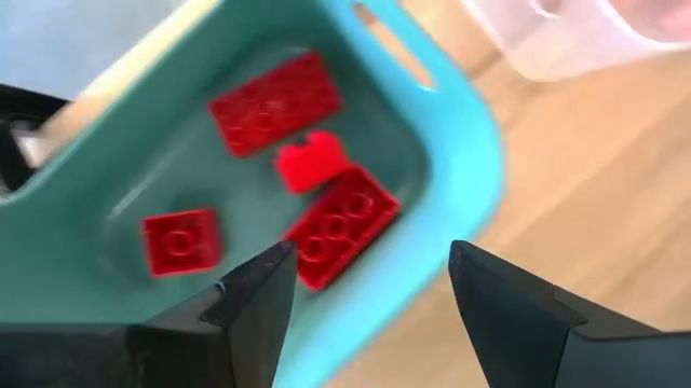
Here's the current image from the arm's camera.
Question: how should u move the fingers to reach the red block at pixel x=286, y=98 (side, height, depth)
In cm, please.
Answer: left: 4.3 centimeters, up: 4.1 centimeters and forward: 9.5 centimeters

Question: The small red studded plastic brick at pixel x=180, y=233 closer than 20 centimeters to the fingertips?
Answer: yes

